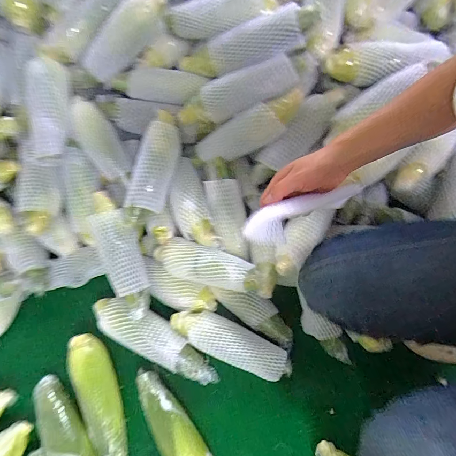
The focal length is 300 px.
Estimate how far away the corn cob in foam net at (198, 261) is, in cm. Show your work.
Opposite edges: (155, 250), (255, 282)
Real size ~ 20.4 cm
Size in the image = sqrt((255 - 155)**2 + (282 - 250)**2) = 105 px
Distance = focal length * real size / size in the image = 300 * 20.4 / 105 = 58.3 cm
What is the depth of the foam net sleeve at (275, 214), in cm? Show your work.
Opposite edges: (254, 242), (353, 183)
Real size ~ 15.5 cm
Size in the image = sqrt((353 - 254)**2 + (242 - 183)**2) = 115 px
Distance = focal length * real size / size in the image = 300 * 15.5 / 115 = 40.4 cm
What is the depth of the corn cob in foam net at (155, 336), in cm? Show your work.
Opposite edges: (93, 305), (219, 379)
Real size ~ 27.9 cm
Size in the image = sqrt((219 - 93)**2 + (379 - 305)**2) = 146 px
Distance = focal length * real size / size in the image = 300 * 27.9 / 146 = 57.3 cm
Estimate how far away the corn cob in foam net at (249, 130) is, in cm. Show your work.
Opposite edges: (195, 154), (303, 99)
Real size ~ 23.5 cm
Size in the image = sqrt((303 - 195)**2 + (154 - 99)**2) = 121 px
Distance = focal length * real size / size in the image = 300 * 23.5 / 121 = 58.3 cm
